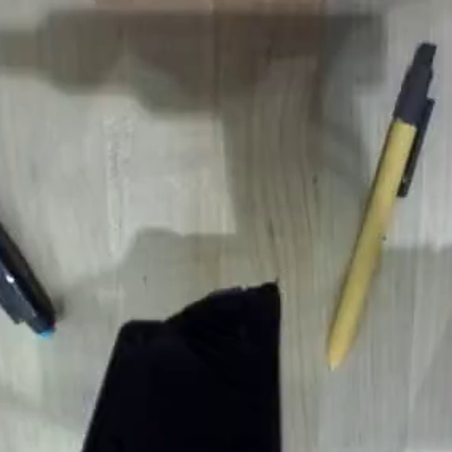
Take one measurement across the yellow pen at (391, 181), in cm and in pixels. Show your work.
Actual span ≈ 14.8 cm
Endpoints: (335, 366), (433, 45)
Span in the image = √((433 - 335)² + (366 - 45)²) = 336 px
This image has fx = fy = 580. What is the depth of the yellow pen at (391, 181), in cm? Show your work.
Depth = focal length · actual span / span in the image = 580 · 14.8 / 336 = 25.5 cm
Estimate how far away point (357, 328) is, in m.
0.272
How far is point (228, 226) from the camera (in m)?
0.253
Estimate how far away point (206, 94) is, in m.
0.240
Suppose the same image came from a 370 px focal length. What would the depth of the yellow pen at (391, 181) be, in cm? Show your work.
Depth = focal length · actual span / span in the image = 370 · 14.8 / 336 = 16.3 cm
